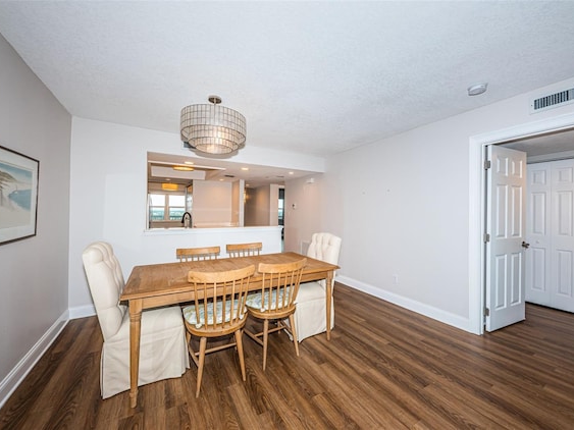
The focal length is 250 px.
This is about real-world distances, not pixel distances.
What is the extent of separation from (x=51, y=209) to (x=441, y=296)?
454 centimetres

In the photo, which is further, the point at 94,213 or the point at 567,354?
the point at 94,213

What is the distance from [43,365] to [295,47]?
3.34 m

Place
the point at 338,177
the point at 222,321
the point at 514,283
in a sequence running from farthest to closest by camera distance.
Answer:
the point at 338,177, the point at 514,283, the point at 222,321

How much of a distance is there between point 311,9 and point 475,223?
8.89 feet

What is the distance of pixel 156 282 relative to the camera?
208 centimetres

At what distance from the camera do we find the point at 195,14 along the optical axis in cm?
150

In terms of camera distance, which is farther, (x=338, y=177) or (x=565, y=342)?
(x=338, y=177)

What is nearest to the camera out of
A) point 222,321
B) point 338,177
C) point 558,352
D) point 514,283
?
point 222,321

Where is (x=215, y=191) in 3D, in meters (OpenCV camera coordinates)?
(-2.11, -0.71, 7.46)

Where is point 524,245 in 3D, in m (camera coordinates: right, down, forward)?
(3.05, 0.39, 3.08)

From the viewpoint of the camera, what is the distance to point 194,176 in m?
6.80

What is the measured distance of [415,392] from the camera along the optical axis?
185 cm

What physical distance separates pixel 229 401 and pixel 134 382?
696mm

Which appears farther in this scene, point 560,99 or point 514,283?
point 514,283

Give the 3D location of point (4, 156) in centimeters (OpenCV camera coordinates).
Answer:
(-194, -40, 178)

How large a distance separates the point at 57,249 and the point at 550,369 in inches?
196

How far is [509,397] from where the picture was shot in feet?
5.85

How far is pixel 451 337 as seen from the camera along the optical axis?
8.72 feet

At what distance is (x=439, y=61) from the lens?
190cm

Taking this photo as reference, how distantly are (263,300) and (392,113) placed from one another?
8.33 feet

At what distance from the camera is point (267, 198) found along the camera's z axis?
8228mm

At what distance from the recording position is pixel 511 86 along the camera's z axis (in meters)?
2.22
